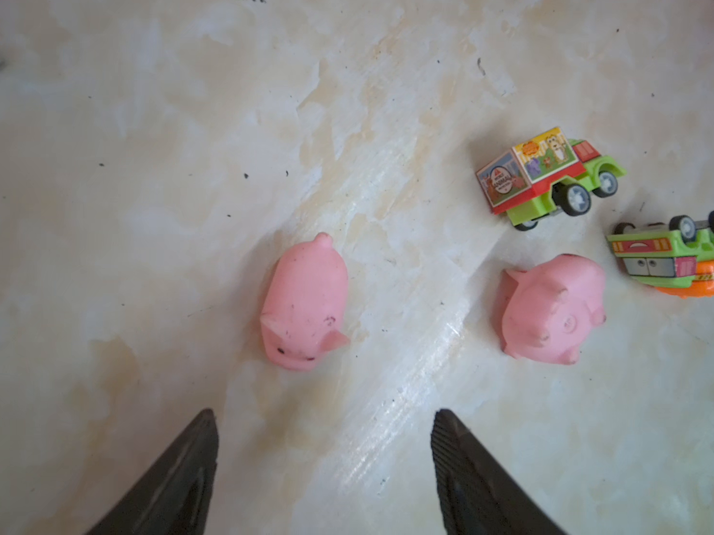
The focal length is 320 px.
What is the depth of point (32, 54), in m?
0.133
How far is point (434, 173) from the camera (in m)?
0.160
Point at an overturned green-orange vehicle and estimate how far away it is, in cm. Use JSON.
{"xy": [678, 254], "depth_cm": 14.8}
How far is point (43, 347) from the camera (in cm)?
12.2
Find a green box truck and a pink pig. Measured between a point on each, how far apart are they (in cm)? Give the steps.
Green box truck: pixel (547, 177), depth ≈ 13.9 cm
Pink pig: pixel (304, 301), depth ≈ 11.7 cm
Difference in the image plane ≈ 11.3 cm
Depth difference = 13.9 − 11.7 = 2.2 cm
Straight-line distance = √(difference in the image plane² + depth difference²) = √(11.3² + 2.2²) = 11.5 cm
